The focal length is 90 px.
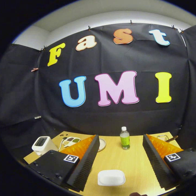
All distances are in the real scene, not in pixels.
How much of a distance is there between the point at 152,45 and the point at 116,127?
991mm

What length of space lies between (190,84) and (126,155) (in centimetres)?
95.5

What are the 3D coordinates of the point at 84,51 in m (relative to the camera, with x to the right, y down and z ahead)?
(-0.163, -0.528, 0.792)

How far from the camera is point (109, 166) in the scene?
1.228 feet

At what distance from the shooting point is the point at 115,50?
2.325ft

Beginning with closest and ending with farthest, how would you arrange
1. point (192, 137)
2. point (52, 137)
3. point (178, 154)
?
point (178, 154), point (192, 137), point (52, 137)

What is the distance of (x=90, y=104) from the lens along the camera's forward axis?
0.825 meters

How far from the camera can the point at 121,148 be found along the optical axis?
0.527 m

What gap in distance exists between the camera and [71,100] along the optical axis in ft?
2.921

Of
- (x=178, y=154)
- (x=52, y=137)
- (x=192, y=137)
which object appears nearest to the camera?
(x=178, y=154)

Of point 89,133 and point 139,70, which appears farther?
point 89,133

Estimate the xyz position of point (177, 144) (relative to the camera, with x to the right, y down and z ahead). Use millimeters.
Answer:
(500, 370, 337)

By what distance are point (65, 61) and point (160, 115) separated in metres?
1.167

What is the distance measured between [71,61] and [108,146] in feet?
3.131

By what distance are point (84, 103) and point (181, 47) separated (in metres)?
1.261

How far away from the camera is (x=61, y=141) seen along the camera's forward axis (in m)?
0.738

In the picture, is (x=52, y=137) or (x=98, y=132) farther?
(x=52, y=137)

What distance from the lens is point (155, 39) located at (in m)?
0.571

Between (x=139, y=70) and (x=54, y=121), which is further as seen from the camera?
(x=54, y=121)

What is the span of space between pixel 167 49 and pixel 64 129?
1.581 meters

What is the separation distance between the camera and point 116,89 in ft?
2.407

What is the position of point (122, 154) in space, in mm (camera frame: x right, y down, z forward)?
(133, 426, 460)

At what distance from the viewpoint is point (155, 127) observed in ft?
2.201
